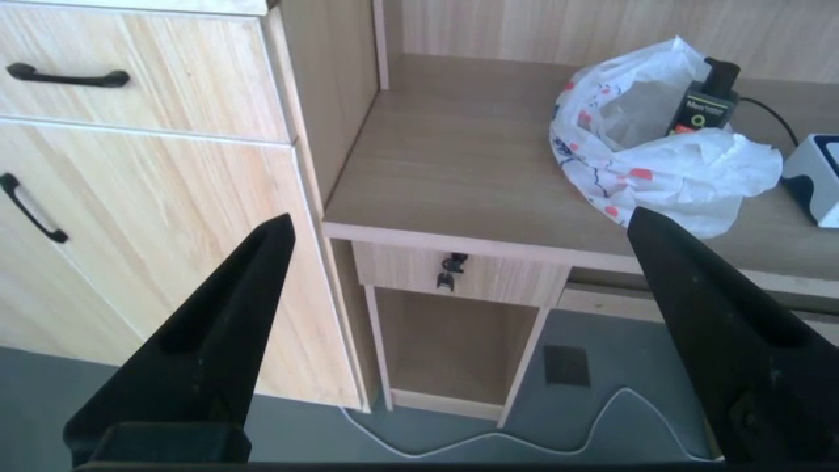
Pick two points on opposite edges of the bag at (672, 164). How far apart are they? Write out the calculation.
Actual size ≈ 27.5 cm
Endpoints: (594, 65), (725, 231)
Size in pixels = √((725 − 594)² + (231 − 65)²) = 211 px
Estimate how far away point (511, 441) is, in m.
1.00
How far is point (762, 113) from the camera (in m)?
0.70
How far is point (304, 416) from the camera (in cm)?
102.5
